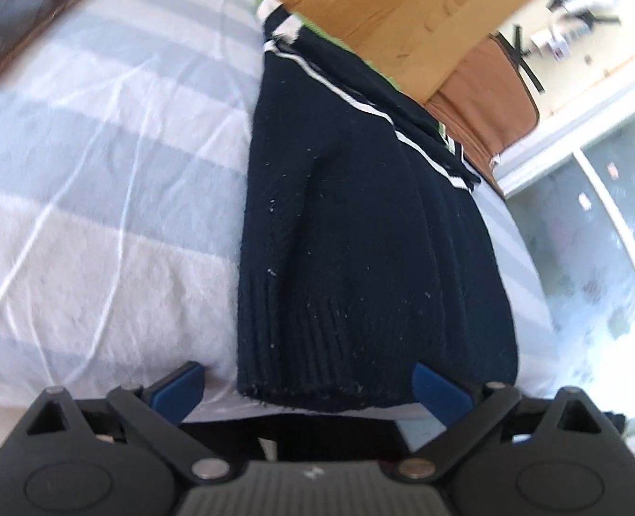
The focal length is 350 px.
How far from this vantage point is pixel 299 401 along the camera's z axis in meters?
0.151

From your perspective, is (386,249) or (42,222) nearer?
(42,222)

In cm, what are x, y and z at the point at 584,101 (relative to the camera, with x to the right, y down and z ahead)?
(69.9, -42.8, 64.6)

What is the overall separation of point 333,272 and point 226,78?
16.7 centimetres

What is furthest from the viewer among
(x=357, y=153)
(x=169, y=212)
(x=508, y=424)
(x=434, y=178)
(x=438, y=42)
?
(x=438, y=42)

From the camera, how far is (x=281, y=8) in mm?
361

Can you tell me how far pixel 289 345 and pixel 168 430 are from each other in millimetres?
90

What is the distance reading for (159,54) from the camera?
197 mm

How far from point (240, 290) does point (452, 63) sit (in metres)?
0.668

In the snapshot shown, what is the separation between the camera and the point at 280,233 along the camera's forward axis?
0.175 m

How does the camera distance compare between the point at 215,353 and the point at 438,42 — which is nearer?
the point at 215,353

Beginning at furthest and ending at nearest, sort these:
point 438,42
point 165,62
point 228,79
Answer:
point 438,42
point 228,79
point 165,62

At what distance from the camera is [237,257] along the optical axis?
0.168 m

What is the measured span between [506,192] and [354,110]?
676 mm

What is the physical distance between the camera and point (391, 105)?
0.391 m

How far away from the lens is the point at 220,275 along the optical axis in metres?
0.157

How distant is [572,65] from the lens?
0.579 metres

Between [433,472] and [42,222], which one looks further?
[42,222]

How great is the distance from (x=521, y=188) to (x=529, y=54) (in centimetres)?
36.2

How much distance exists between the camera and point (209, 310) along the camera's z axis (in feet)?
0.481

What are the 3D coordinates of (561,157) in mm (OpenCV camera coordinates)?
(622, -268, 706)

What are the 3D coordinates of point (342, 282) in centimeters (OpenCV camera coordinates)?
(1.4, 1.4, 19.2)

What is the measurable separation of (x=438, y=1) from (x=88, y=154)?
63.4 centimetres
